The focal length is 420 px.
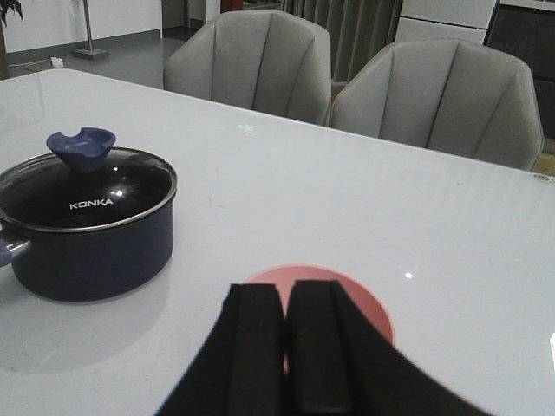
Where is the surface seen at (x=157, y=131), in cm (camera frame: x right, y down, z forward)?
(-23.2, -12.8, 80.2)

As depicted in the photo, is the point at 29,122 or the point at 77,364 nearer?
the point at 77,364

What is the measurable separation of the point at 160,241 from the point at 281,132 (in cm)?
47.8

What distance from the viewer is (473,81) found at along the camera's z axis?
1024 mm

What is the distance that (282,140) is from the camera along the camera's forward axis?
815 mm

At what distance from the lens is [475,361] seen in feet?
1.305

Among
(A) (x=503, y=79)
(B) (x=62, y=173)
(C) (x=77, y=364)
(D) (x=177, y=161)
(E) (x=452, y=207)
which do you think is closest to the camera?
(C) (x=77, y=364)

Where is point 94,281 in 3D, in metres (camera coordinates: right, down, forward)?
(-0.173, 0.076, 0.396)

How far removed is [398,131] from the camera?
110.7 cm

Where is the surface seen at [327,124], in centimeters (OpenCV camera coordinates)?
(11.9, -19.2, 109.0)

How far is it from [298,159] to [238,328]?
0.667 meters

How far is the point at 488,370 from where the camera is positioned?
390 millimetres

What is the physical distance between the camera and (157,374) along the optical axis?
1.163ft

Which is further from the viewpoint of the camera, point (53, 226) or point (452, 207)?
point (452, 207)

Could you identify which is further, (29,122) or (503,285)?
(29,122)

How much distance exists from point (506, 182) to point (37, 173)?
2.308ft

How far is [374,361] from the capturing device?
0.245ft

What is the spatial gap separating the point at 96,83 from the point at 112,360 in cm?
82.5

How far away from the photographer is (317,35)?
1.137 metres

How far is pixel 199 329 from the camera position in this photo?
39.9 cm

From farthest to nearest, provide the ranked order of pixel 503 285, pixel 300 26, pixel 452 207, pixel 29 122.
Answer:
1. pixel 300 26
2. pixel 29 122
3. pixel 452 207
4. pixel 503 285

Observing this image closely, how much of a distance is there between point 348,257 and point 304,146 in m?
0.333

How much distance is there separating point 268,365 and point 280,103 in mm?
1153
